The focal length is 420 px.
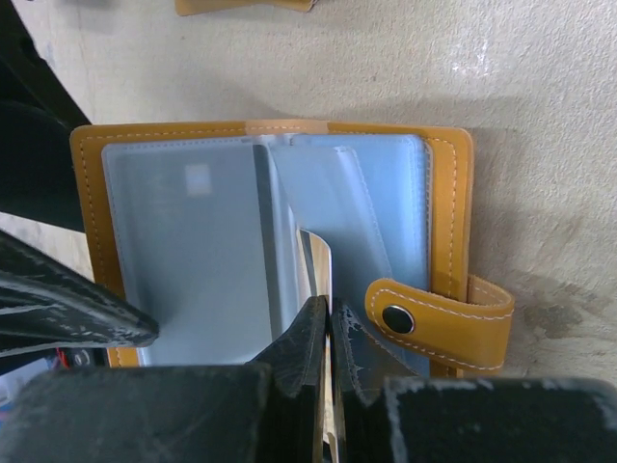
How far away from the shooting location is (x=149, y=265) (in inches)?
5.80

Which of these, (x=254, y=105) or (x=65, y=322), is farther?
(x=254, y=105)

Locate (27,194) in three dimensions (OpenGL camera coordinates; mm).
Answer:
(-99, 13, -154)

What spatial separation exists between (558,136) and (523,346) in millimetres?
66

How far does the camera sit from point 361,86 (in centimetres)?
14.2

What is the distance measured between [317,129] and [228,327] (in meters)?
0.082

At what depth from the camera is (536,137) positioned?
11.1 cm

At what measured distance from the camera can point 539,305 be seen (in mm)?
122

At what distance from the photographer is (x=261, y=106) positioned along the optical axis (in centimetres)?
17.5

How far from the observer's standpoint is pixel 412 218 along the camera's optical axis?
0.398 ft

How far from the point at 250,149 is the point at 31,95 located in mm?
67

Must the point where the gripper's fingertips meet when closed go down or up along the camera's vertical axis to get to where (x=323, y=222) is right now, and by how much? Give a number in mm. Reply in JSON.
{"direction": "up", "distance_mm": 31}

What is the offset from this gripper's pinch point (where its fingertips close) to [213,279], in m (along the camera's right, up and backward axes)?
(-0.043, 0.010, -0.010)

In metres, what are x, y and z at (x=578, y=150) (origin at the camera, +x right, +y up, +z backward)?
(0.071, 0.021, -0.105)

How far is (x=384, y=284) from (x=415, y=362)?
2.7cm

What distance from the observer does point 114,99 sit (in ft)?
0.815

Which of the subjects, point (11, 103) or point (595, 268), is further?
point (11, 103)

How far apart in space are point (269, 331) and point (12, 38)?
12.7 cm

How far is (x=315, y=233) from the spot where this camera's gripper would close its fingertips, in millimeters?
28

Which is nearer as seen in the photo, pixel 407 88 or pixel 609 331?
pixel 609 331

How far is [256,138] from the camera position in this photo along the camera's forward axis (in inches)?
6.19

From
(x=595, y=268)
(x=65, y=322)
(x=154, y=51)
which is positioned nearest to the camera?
(x=595, y=268)

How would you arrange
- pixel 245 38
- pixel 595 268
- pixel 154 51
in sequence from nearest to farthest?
pixel 595 268 < pixel 245 38 < pixel 154 51

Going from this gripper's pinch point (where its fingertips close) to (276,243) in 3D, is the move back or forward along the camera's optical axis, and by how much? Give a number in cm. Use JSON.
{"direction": "forward", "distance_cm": 1.9}

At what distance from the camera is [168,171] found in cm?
14.4

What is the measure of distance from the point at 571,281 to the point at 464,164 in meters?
0.046

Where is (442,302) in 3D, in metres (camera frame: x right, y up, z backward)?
(0.035, -0.019, -0.108)
